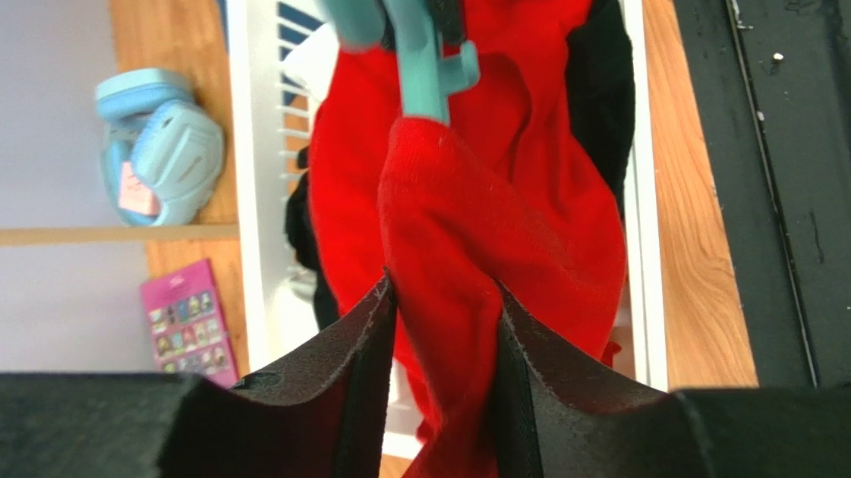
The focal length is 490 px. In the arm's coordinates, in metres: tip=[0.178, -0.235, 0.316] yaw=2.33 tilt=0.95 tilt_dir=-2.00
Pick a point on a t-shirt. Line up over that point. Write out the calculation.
T-shirt: at (488, 215)
Going straight down, the gripper lands at: (441, 292)
Offset right in the picture ~ 0.014 m
Offset up in the picture ~ 0.024 m
Picture right, in the arm's axes = (cos(yaw), sin(yaw)) = (cos(2.33), sin(2.33)) = (-0.688, 0.725)
Picture up, in the arm's axes = (-sin(yaw), cos(yaw)) = (-0.725, -0.688)
Move = offset right * picture right + offset up * picture up = 0.014 * (-0.688, 0.725) + 0.024 * (-0.725, -0.688) = (-0.027, -0.006) m
Goal = tip + move = (0.178, -0.235) + (-0.027, -0.006) = (0.151, -0.241) m
Length of the move = sqrt((-0.027)**2 + (-0.006)**2) = 0.028 m
Already lined up (within 0.02 m)? 0.028 >= 0.02, so no
